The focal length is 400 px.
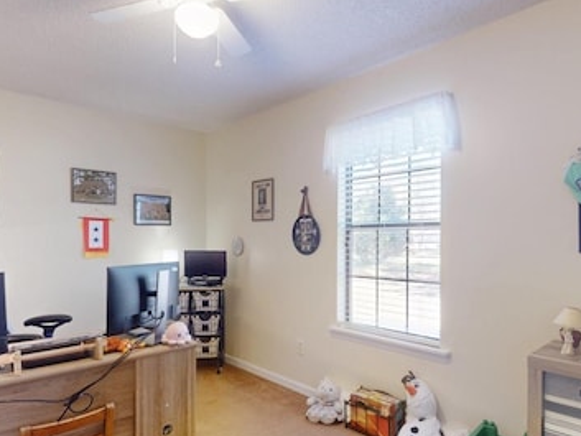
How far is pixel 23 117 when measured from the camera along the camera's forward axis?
141 inches

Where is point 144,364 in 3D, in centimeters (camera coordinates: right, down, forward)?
(-72, 72, 192)

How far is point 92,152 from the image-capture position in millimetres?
3951

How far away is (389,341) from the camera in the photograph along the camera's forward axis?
2.88 m

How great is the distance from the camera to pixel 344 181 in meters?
3.35

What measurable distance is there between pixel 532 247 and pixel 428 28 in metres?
1.42

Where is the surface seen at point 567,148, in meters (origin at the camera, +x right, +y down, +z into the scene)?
(1.44, -0.35, 2.16)

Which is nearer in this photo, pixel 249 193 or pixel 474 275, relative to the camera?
pixel 474 275

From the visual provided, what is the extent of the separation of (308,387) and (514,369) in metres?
1.75

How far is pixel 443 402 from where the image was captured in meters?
2.56

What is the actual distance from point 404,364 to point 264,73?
238cm

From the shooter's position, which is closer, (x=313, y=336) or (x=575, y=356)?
(x=575, y=356)

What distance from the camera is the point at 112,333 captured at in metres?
2.20

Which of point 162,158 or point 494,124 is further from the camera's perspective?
point 162,158

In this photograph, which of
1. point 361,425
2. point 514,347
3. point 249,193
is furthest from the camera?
point 249,193

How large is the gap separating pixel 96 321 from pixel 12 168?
1.58 meters

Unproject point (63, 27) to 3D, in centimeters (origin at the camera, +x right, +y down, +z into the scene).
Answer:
(-137, -114, 248)

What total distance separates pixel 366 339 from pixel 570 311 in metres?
1.44

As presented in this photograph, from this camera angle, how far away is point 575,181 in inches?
79.6

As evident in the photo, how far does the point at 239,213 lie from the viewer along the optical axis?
4.35 meters

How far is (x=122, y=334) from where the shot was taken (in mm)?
2247

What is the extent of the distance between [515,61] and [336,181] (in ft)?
4.77

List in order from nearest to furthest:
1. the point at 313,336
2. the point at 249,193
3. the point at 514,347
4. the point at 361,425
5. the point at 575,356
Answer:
the point at 575,356 < the point at 514,347 < the point at 361,425 < the point at 313,336 < the point at 249,193
